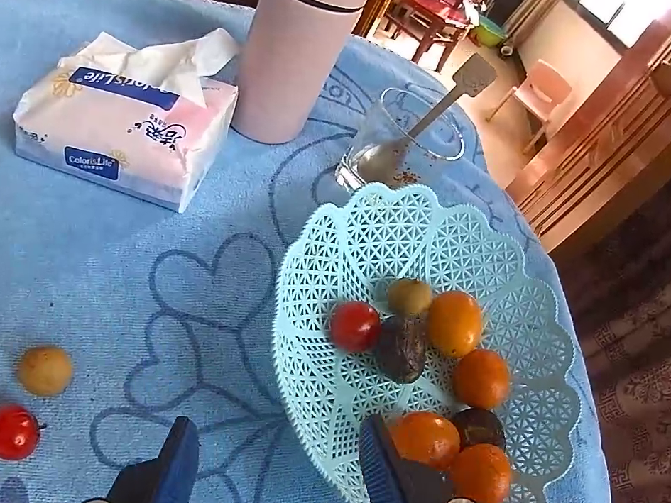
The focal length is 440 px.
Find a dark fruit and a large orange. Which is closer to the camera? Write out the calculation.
Dark fruit: pixel (402, 341), depth ≈ 23.5 cm
Large orange: pixel (478, 472), depth ≈ 19.7 cm
Comparison: 19.7 < 23.5
Answer: large orange
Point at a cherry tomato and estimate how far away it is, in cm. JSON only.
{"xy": [12, 428], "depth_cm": 16.7}
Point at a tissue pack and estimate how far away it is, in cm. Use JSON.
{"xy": [95, 120], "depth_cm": 21.8}
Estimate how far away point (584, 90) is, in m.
2.05
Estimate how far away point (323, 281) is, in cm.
25.1
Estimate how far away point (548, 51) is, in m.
2.62
